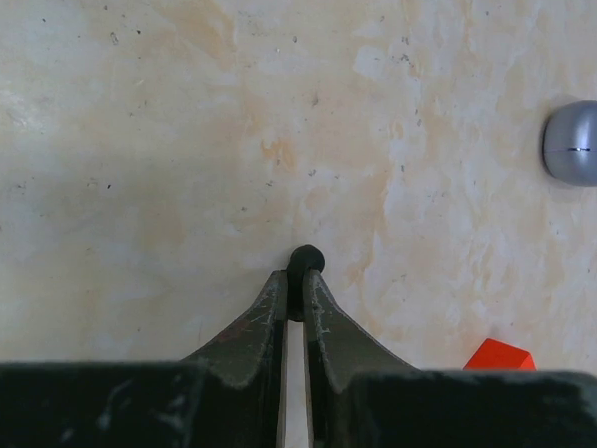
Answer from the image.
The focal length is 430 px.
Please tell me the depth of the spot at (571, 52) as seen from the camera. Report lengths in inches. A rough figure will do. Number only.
10

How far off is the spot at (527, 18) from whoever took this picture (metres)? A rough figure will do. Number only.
0.22

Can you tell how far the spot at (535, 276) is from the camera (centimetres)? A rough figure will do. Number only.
26

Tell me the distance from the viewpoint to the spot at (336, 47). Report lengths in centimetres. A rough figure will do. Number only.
16

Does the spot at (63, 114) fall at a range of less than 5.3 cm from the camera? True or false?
false

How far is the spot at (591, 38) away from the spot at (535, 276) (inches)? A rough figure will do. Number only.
6

